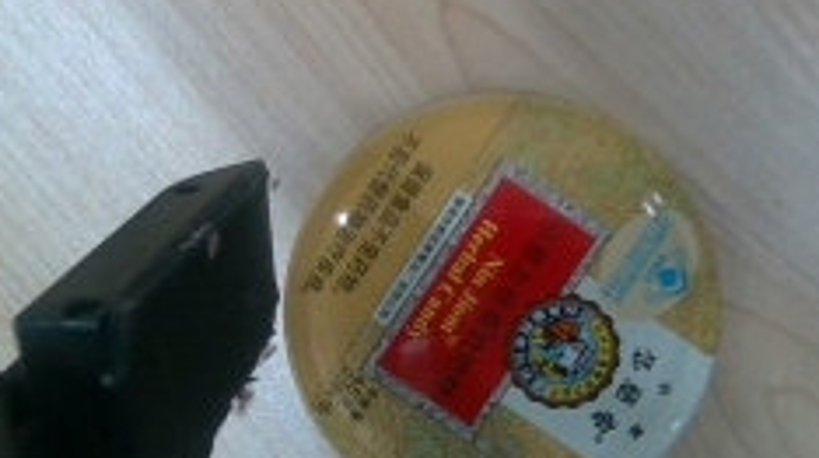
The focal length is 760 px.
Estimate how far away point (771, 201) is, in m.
0.146
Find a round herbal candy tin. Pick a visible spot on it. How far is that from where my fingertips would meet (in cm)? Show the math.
Where the fingertips would meet: pixel (552, 218), depth ≈ 11.2 cm
Round herbal candy tin: pixel (505, 291), depth ≈ 12.0 cm
Ahead = object depth - fingertip depth = 12.0 - 11.2 = 0.8 cm
Right of the fingertips ≈ -0.7 cm
Down from the fingertips ≈ 1.2 cm
Straight-line distance = √(ahead² + right² + down²) = √(0.8² + (-0.7)² + 1.2²) = 1.6 cm
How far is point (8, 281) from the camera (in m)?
0.141
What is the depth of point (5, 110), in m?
0.141
